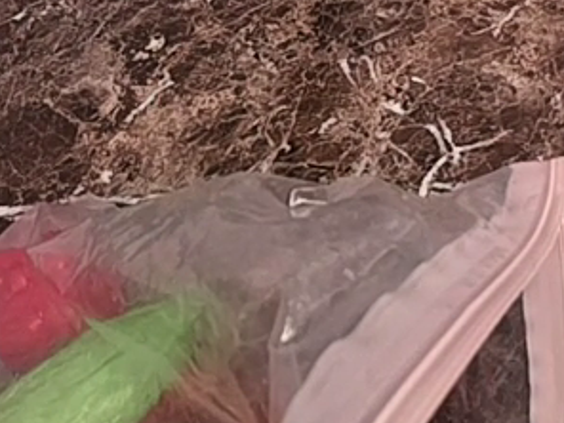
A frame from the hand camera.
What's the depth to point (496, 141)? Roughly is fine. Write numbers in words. Forty centimetres.
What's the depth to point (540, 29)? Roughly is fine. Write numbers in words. Forty-six centimetres.
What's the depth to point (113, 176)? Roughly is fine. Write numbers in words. Thirty-seven centimetres.
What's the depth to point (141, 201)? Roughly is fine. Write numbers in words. Thirty-seven centimetres.
